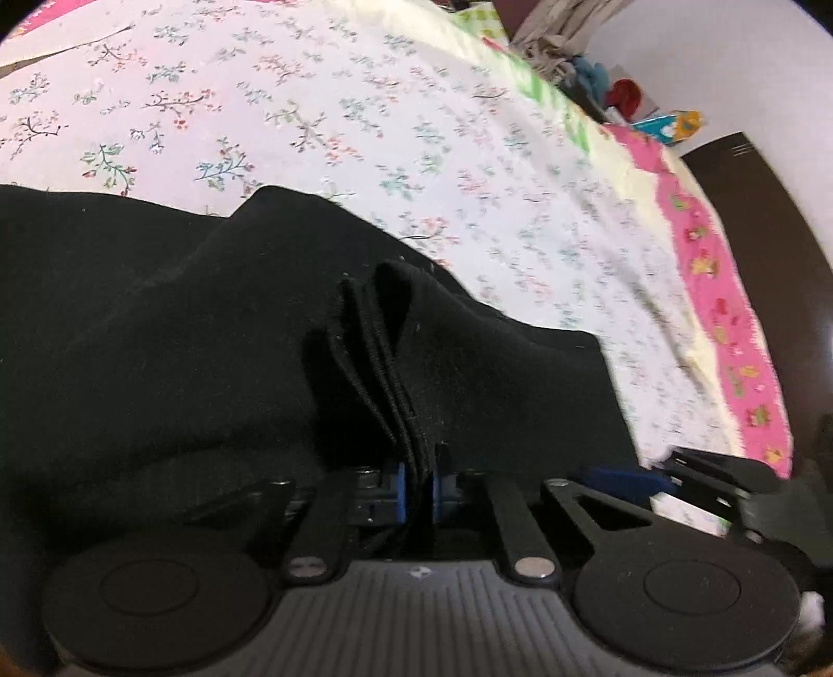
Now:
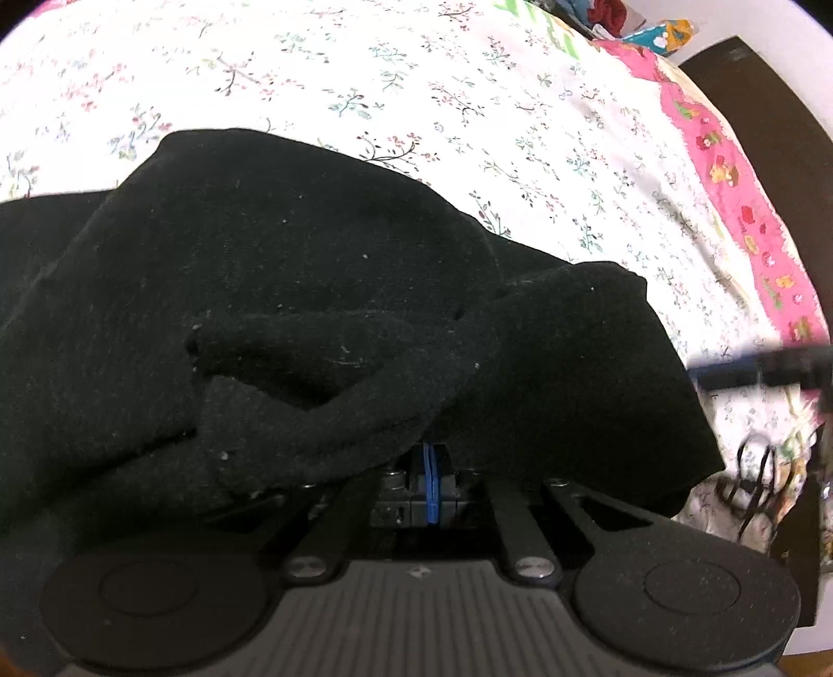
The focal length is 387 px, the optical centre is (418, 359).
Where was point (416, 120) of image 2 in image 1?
[445, 206]
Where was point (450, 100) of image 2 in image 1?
[472, 189]
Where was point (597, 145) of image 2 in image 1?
[589, 236]
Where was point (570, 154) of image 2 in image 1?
[563, 245]
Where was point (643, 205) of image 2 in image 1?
[620, 294]
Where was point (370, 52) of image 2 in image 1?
[414, 132]
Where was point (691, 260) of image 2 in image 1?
[656, 347]
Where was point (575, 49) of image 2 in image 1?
[586, 138]
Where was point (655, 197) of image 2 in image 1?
[633, 287]
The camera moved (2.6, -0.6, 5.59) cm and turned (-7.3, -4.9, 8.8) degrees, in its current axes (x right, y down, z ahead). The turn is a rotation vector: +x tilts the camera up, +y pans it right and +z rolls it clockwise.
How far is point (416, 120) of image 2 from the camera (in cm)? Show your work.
Match in image 1: (445, 206)
Lens distortion: too large to triangulate
Depth: about 22.9 cm
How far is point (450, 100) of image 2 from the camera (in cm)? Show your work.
Match in image 1: (472, 189)
Lens distortion: too large to triangulate
Depth: about 25.9 cm
